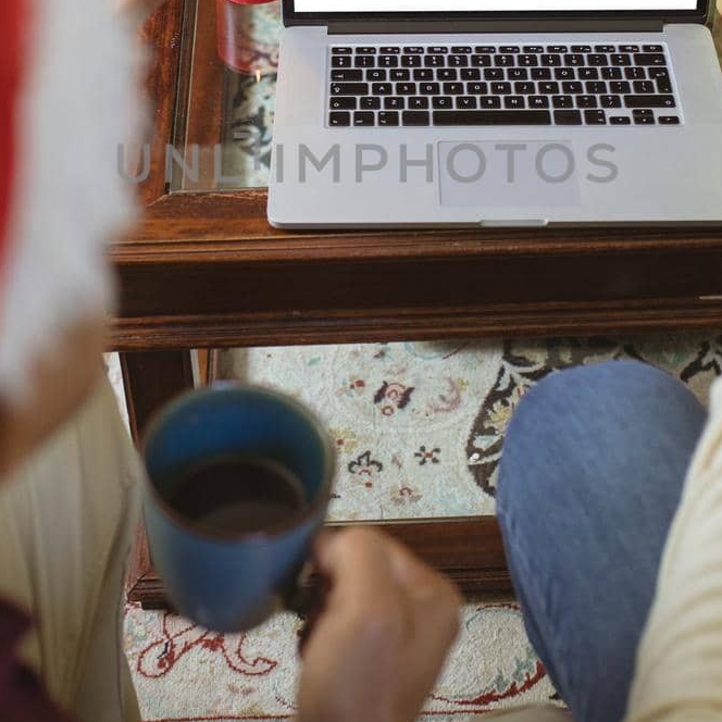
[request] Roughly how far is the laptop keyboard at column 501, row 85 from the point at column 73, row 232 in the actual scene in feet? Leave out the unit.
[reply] 2.0
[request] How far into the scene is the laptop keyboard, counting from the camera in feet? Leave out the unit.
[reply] 4.4
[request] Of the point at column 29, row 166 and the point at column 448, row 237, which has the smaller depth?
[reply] point at column 29, row 166
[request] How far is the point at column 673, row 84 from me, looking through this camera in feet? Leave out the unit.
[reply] 4.4
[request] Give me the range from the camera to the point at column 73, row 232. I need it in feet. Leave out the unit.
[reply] 2.6
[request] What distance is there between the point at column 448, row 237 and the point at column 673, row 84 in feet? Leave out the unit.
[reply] 0.7
